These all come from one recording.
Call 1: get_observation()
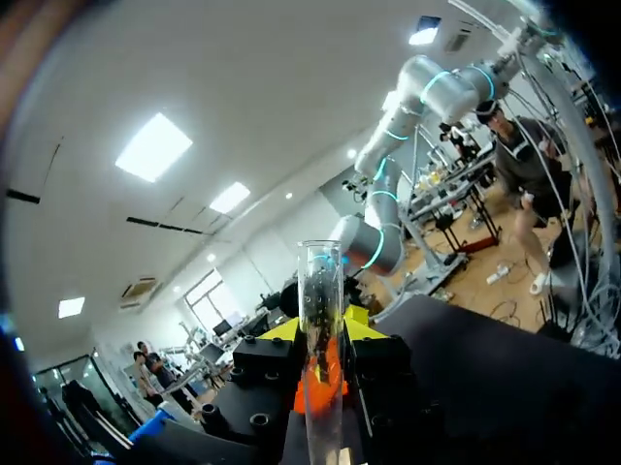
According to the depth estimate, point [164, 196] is 6 feet from the camera.
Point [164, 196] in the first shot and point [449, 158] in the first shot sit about 18 feet from each other.
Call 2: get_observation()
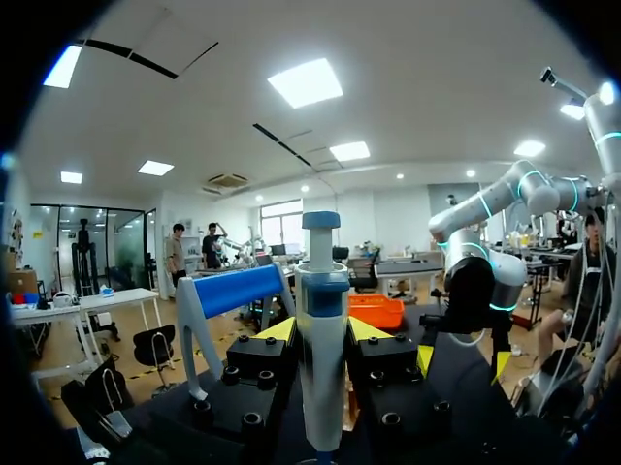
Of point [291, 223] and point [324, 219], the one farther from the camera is point [291, 223].
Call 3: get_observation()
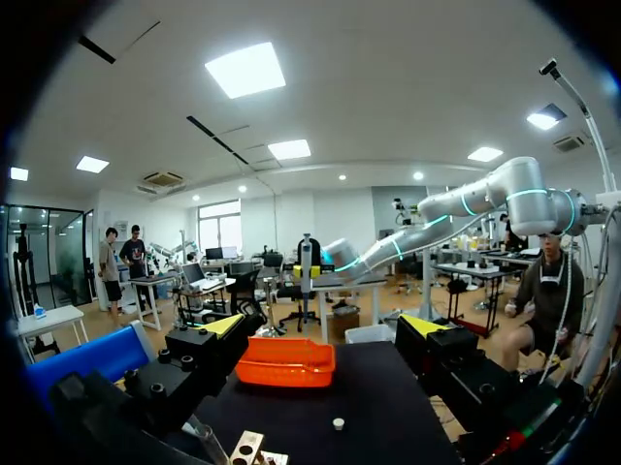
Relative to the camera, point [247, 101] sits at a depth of 6 feet.
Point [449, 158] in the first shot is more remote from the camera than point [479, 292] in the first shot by 9 feet.
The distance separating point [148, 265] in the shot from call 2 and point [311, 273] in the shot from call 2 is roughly 21 feet.
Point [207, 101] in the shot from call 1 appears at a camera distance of 4 feet.
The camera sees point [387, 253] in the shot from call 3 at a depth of 2 feet.
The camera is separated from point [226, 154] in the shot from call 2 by 10 feet.
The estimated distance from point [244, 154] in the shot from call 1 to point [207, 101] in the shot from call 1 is 4 feet.
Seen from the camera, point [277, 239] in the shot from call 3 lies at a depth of 18 feet.
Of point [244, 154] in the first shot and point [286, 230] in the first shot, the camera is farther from point [286, 230] in the first shot.
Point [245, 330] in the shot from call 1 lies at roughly 16 feet from the camera.
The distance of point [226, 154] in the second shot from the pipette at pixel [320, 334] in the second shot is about 12 feet.
